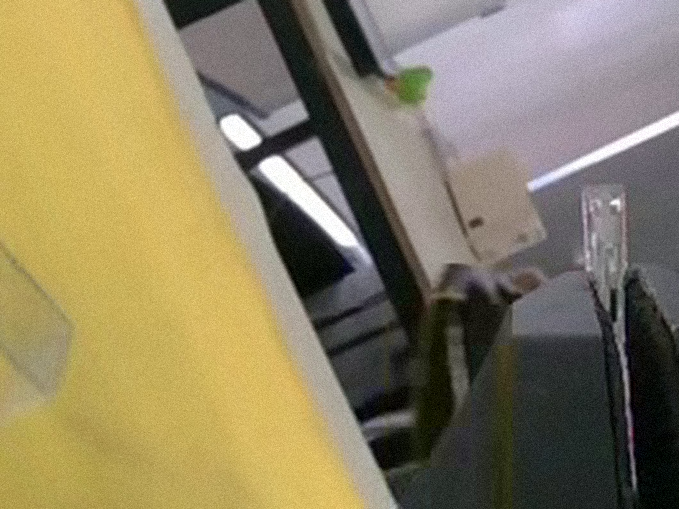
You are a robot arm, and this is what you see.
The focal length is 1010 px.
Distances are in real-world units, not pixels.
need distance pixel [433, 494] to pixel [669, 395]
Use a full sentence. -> The vector from pixel [433, 494] to pixel [669, 395] has a length of 1.9 cm.
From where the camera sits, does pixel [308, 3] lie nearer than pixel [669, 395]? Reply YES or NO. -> NO
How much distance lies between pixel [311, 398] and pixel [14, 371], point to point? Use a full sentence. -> Taking depth into account, pixel [311, 398] and pixel [14, 371] are 31.0 cm apart.
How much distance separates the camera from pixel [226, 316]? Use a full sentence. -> From the viewpoint of this photo, pixel [226, 316] is 51.8 cm away.
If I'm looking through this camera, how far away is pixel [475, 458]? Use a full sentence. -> Pixel [475, 458] has a depth from the camera of 7.0 cm.
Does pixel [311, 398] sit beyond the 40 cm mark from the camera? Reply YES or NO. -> YES
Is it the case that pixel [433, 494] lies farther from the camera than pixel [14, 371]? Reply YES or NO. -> NO
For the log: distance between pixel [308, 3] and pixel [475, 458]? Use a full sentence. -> The vector from pixel [308, 3] to pixel [475, 458] has a length of 143.3 cm.
